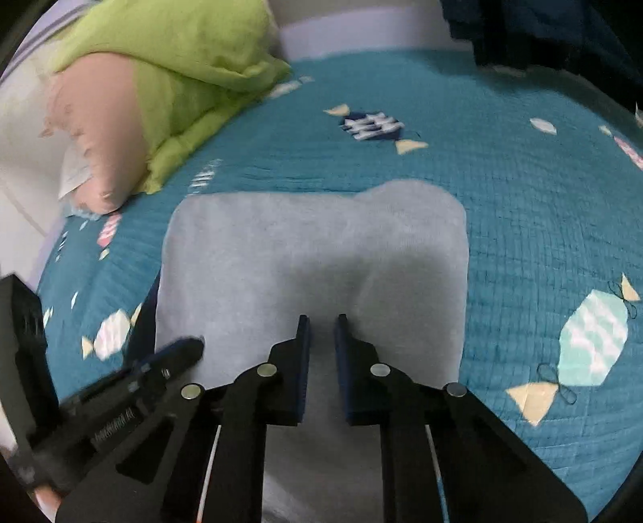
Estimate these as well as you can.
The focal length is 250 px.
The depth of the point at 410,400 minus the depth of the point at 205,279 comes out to -126 millimetres.
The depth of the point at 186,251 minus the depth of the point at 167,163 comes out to -189 millimetres.
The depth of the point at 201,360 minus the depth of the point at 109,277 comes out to -142 millimetres.
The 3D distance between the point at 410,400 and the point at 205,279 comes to 179 millimetres.
